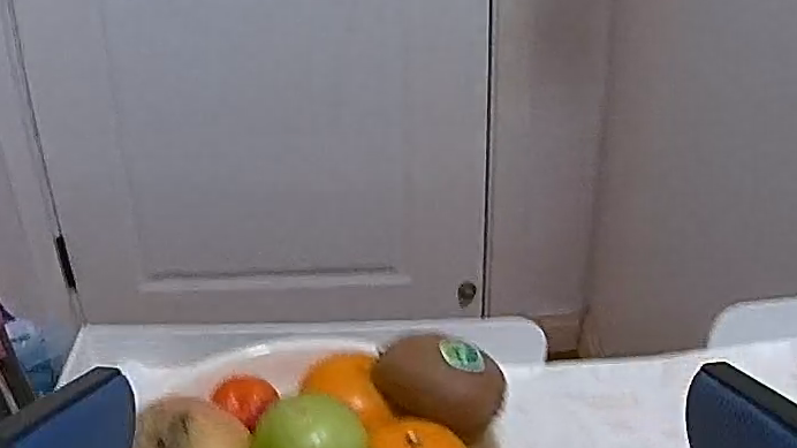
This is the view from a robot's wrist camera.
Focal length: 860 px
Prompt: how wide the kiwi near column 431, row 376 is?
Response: 1.6 inches

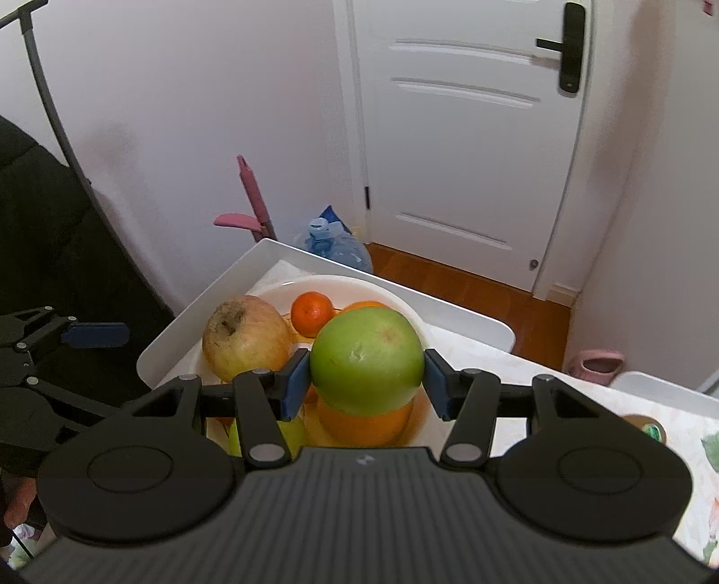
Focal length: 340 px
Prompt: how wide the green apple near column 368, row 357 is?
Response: 1.7 inches

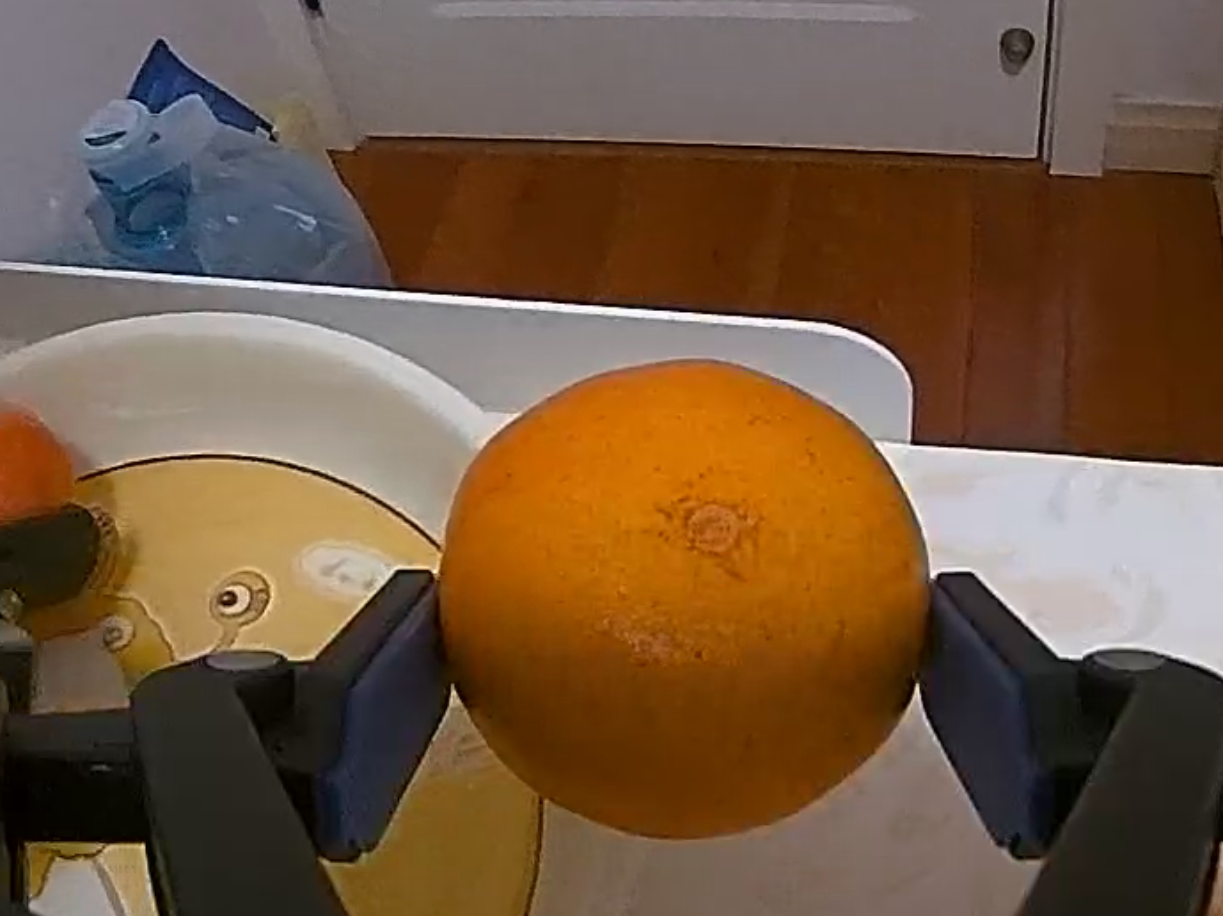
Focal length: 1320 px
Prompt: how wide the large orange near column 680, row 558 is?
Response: 1.9 inches

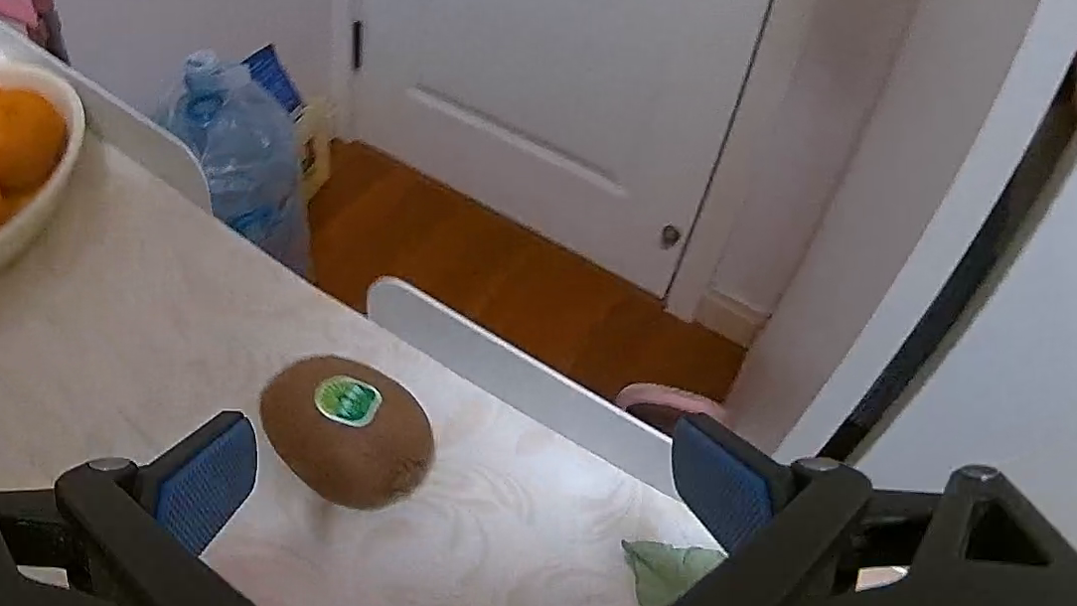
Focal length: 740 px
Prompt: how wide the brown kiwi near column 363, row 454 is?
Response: 2.4 inches

